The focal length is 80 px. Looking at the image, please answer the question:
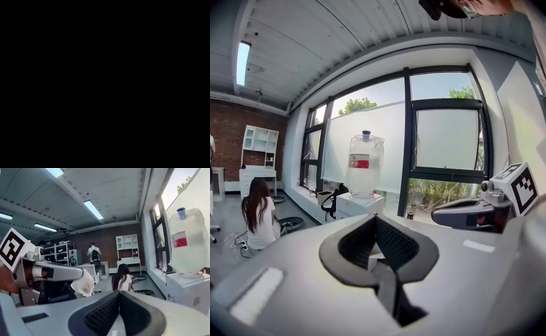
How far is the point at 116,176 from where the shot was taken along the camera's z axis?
1516 mm

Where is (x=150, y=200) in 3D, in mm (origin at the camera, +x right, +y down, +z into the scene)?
(1376, -1624, 2003)

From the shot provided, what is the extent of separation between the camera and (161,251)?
2.31m

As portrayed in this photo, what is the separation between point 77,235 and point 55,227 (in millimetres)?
1310

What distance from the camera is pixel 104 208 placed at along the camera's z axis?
297.0cm

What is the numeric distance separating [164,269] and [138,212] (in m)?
2.74

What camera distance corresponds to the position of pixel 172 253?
47.6cm

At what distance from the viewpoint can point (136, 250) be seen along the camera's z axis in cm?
361.9

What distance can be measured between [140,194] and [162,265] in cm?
253.0

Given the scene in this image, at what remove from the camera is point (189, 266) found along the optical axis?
0.35 meters

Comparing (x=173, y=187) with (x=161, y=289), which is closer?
(x=173, y=187)

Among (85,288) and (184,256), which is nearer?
(85,288)

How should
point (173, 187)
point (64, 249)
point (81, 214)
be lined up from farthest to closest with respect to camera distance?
point (64, 249) > point (81, 214) > point (173, 187)

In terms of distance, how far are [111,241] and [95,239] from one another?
908 millimetres

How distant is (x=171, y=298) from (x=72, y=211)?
147.31 inches

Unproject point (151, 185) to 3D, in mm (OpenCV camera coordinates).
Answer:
(1047, -1617, 1380)

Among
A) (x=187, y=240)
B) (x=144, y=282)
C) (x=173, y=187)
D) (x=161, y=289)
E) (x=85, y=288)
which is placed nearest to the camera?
(x=85, y=288)

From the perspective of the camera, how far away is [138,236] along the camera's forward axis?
365.8 cm

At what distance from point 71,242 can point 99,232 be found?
5.889ft

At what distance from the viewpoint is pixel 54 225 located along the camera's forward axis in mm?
3944

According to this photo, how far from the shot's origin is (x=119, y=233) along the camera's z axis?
3.97 m

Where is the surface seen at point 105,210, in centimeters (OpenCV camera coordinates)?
(-3.2, -171.0, 315.6)

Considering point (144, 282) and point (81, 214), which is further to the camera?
point (81, 214)
